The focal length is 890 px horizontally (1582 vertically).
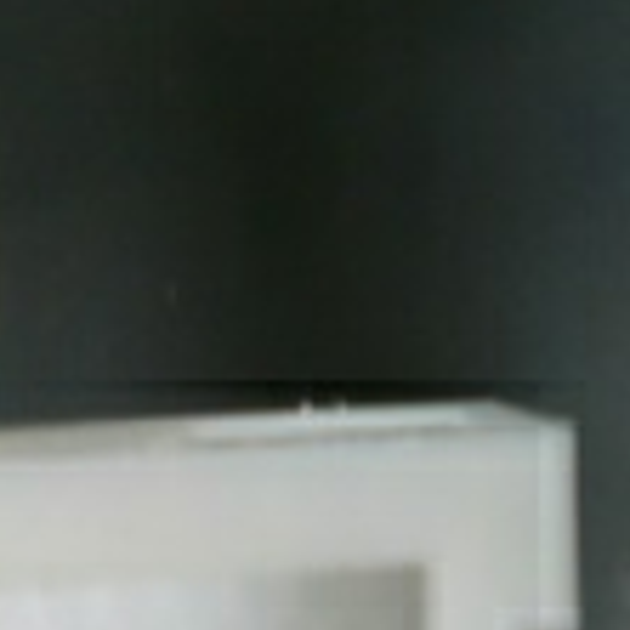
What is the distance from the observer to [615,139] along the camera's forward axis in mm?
128

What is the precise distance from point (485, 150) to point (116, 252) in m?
0.06

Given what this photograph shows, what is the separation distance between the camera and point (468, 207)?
134mm

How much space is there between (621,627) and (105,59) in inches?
3.75

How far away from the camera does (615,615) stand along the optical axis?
0.14 metres

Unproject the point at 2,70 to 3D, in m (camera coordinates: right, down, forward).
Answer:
(-0.047, -0.021, 0.144)

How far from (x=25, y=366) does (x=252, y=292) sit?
0.128ft

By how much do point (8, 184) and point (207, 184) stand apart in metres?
0.03

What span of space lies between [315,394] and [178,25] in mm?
38

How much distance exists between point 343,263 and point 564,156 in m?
0.04

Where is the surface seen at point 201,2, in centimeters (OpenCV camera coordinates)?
(-1.7, -2.6, 13.6)

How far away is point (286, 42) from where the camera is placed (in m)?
0.14

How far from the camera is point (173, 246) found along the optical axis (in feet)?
0.47

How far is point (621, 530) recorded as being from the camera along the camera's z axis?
138 millimetres

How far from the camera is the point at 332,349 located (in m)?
0.14

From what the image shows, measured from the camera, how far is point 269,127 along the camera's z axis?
0.451 feet

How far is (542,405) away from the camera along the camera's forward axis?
0.449ft

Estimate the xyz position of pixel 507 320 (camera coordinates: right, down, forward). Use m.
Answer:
(0.030, 0.000, 0.135)
